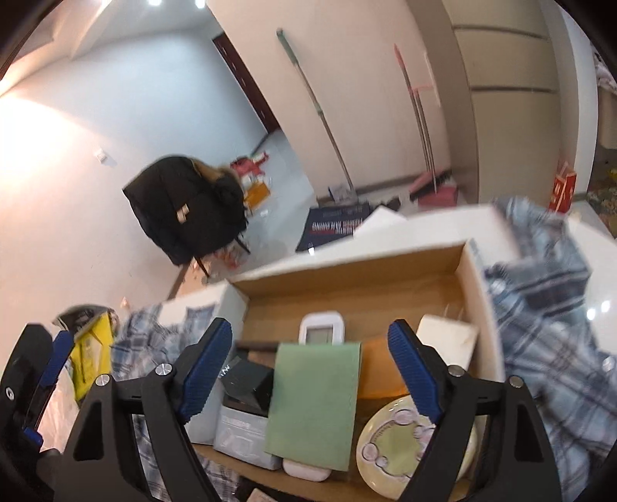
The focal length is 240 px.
Does the camera see the green card seen at column 314, row 402 at a greater distance than the white remote seen at column 321, row 328? True or false?
false
Is pixel column 265, row 186 at a shallower depth than the round lid seen at column 401, row 436? True or false?
false
How far does the camera sit from pixel column 375, row 309?
About 0.199 meters.
Verify: pixel column 304, row 136 has smaller depth from the camera than pixel column 260, row 176. True or false?
true
how far is the white remote seen at column 321, row 328 from the round lid seen at column 401, row 436 in real life
I get 0.115 meters.
Which one is deeper in the image, pixel column 289, row 241 or pixel column 135, row 315?
Pixel column 289, row 241, I'd say.
